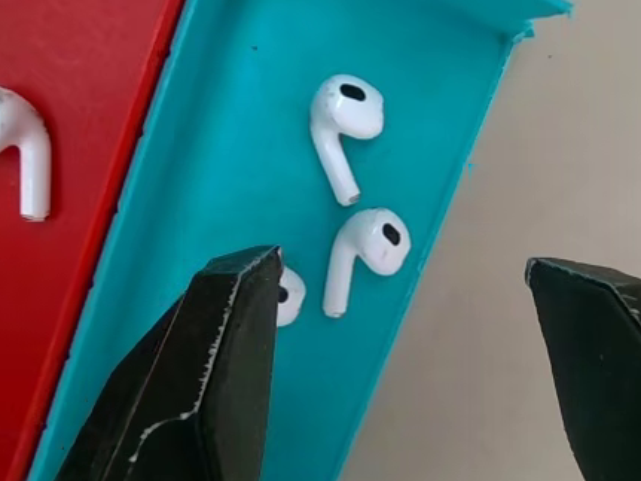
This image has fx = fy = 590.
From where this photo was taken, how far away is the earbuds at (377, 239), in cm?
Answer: It's roughly 14.4 cm from the lens.
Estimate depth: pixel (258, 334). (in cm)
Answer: Looks like 8.6 cm.
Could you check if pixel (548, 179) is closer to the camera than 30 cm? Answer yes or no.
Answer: yes
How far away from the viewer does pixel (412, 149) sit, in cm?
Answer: Estimated at 15.0 cm.
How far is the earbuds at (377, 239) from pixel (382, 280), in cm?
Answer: It's about 1.5 cm.
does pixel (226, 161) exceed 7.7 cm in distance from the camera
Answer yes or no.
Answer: yes
